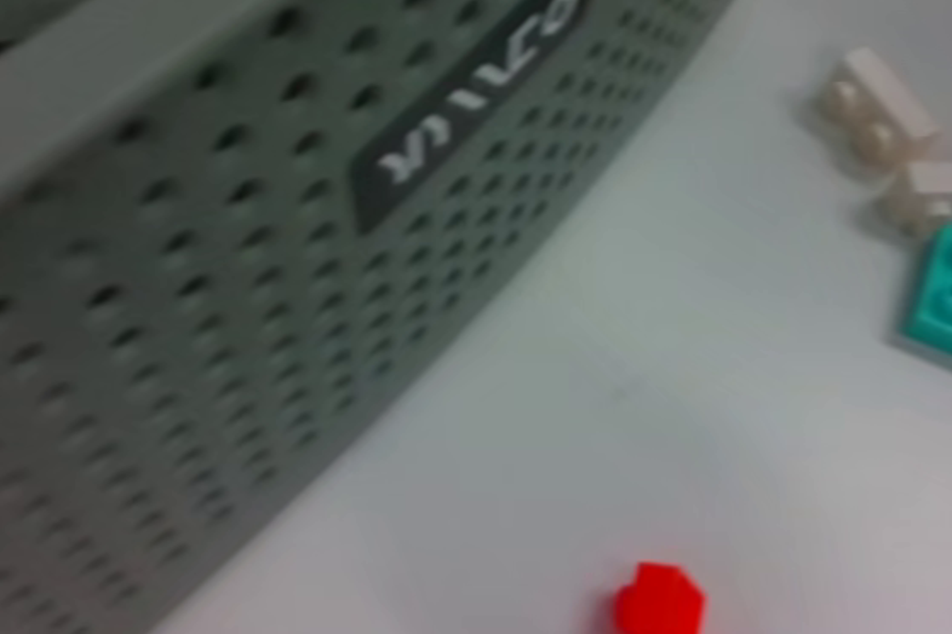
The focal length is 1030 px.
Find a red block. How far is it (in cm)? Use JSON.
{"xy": [658, 609], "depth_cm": 20.9}
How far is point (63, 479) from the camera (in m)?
0.134
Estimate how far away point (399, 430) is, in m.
0.239
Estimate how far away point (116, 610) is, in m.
0.178
